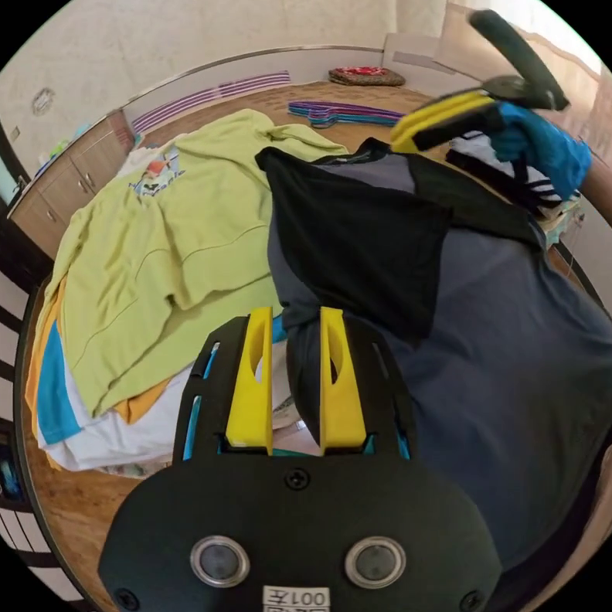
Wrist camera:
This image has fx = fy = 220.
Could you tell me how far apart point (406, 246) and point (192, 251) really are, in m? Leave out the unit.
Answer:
0.26
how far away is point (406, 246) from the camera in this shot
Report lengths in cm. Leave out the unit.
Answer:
24
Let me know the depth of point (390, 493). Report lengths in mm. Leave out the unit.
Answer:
40
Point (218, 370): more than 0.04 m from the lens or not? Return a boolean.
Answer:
True
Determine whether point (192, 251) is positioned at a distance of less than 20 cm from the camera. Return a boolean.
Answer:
False
